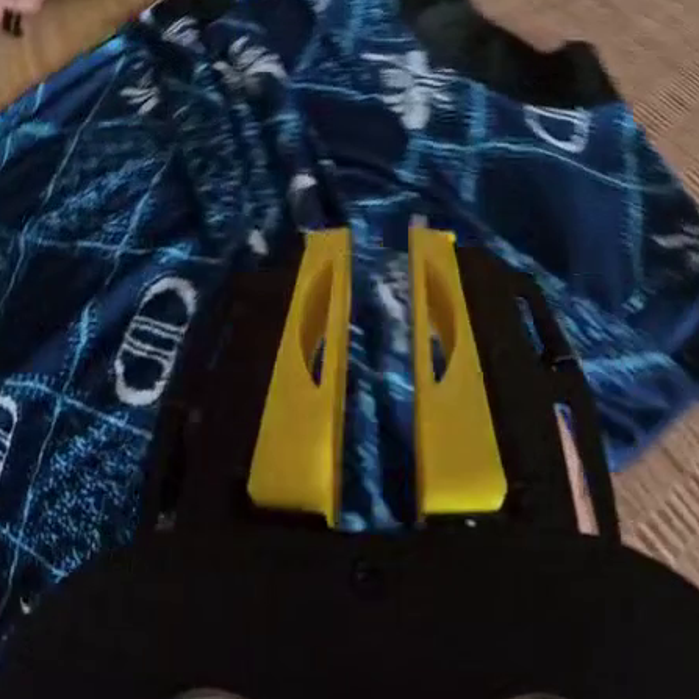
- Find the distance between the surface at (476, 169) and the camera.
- Around 0.26 meters.
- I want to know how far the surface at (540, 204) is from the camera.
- Around 0.24 meters.
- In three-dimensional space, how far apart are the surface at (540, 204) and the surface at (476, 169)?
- Around 0.05 meters.
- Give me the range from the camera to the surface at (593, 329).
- Around 0.22 meters.
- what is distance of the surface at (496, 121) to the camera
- Around 0.26 meters.
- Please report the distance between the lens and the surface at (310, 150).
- Around 0.28 meters.
